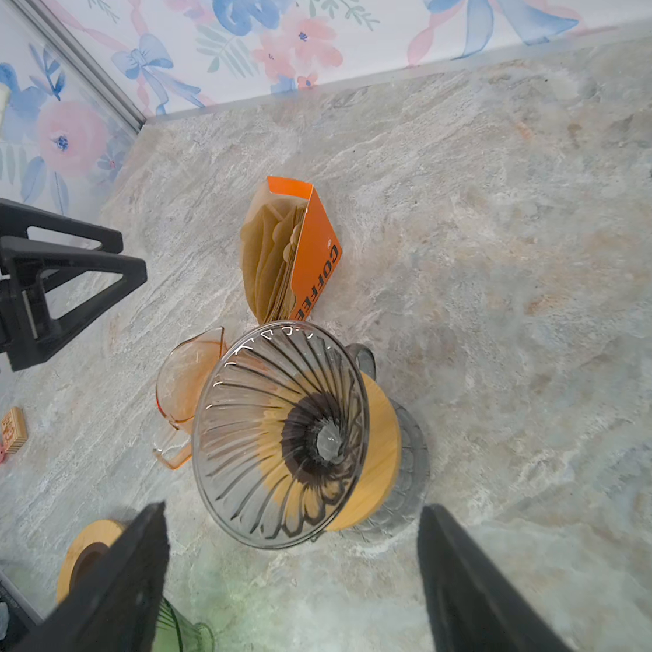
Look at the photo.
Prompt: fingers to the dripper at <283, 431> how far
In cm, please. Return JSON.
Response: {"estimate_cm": 18.4}

